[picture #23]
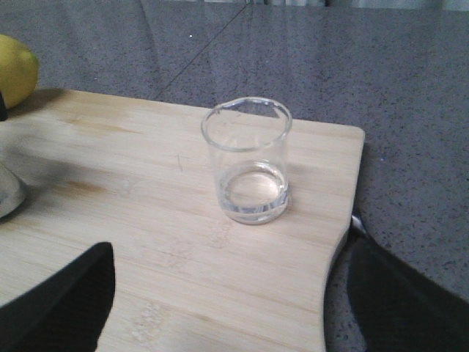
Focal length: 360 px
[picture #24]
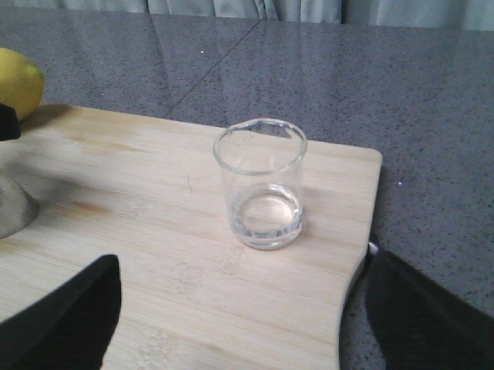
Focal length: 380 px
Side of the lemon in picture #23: left.
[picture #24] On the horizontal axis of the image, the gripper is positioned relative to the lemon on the right.
